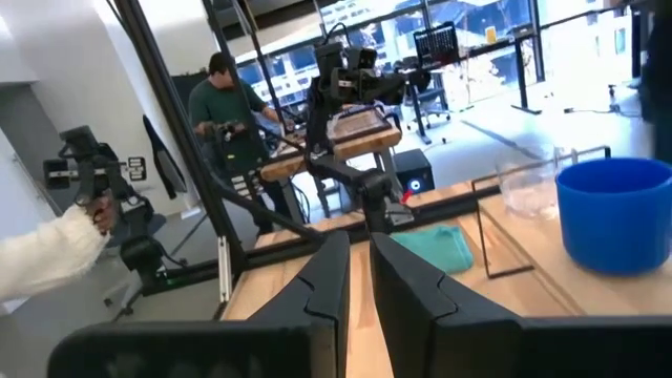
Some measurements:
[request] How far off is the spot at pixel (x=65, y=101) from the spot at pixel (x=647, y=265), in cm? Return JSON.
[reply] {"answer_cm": 503}
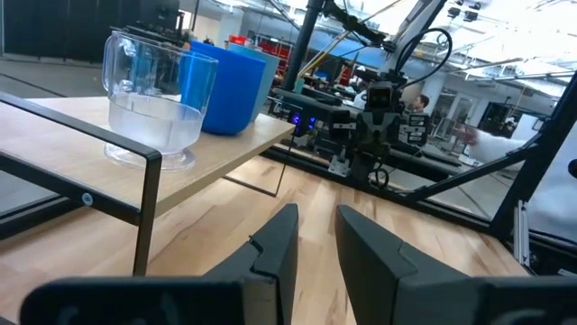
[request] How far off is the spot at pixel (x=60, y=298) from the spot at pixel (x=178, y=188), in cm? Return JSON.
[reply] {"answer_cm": 17}
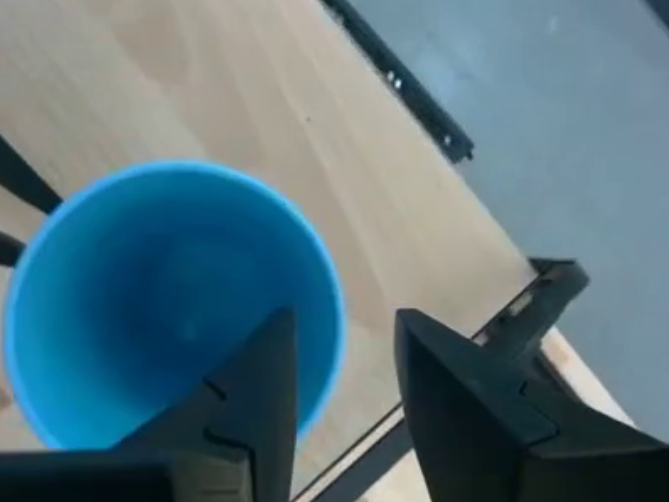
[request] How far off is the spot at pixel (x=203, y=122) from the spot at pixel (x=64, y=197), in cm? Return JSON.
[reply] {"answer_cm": 6}
